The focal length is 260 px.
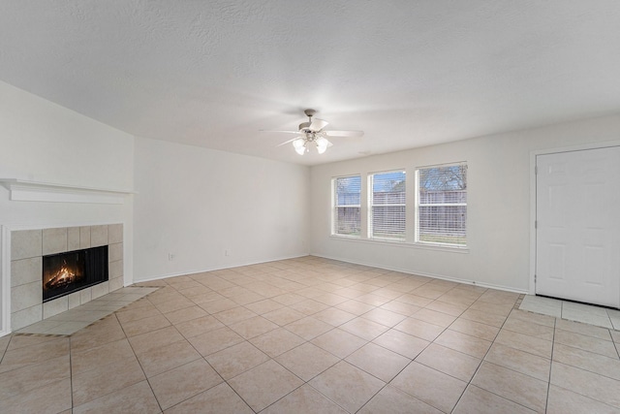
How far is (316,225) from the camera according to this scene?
7094 mm

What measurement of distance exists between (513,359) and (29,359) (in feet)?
13.7

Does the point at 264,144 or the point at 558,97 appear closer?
the point at 558,97

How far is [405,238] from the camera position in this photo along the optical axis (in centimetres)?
528

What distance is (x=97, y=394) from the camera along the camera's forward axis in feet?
5.88

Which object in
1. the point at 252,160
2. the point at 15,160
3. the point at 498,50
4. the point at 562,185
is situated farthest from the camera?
the point at 252,160

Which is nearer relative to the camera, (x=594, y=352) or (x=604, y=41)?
(x=604, y=41)

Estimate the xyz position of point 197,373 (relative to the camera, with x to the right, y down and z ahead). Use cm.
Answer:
(-89, 131, 203)

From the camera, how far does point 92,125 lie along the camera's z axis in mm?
3568

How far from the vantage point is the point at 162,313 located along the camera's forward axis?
3.16 meters

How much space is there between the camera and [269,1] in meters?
1.53

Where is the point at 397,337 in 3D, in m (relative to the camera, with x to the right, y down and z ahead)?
(0.89, 1.33, 2.61)

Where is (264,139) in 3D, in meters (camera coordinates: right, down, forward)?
(-0.78, -1.18, 4.46)

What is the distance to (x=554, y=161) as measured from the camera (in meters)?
3.68

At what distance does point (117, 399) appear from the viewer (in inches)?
68.3

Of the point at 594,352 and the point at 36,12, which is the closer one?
the point at 36,12

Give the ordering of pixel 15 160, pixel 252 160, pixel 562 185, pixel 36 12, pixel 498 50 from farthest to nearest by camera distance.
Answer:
pixel 252 160 → pixel 562 185 → pixel 15 160 → pixel 498 50 → pixel 36 12

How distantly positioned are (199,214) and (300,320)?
10.5 feet

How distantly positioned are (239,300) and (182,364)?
59.4 inches

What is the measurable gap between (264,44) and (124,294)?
3.98 meters

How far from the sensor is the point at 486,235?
168 inches

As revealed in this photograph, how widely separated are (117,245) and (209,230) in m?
1.56

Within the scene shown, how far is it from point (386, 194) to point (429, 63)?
3.72m
